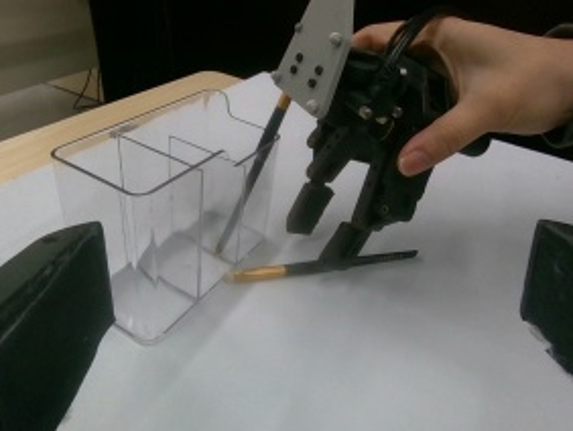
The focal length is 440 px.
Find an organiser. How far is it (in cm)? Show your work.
Position in the image: (153, 173)
Edges: (139, 116), (221, 280)
Size in the image = √((221 − 139)² + (280 − 116)²) = 183 px
Physical size ≈ 11.2 cm
Depth = focal length × physical size / size in the image = 440 × 11.2 / 183 = 26.9 cm
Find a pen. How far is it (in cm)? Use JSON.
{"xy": [267, 273], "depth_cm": 29.4}
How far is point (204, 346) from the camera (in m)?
0.246
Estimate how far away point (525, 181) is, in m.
0.461
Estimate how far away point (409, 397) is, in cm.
23.4
